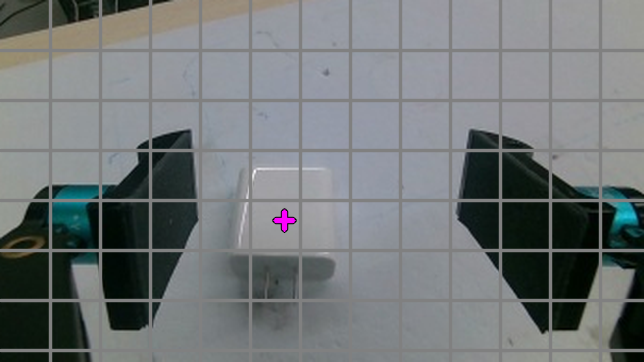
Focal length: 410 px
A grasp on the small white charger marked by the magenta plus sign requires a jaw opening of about 1.8 in.
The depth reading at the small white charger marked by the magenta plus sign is 7.2 in.
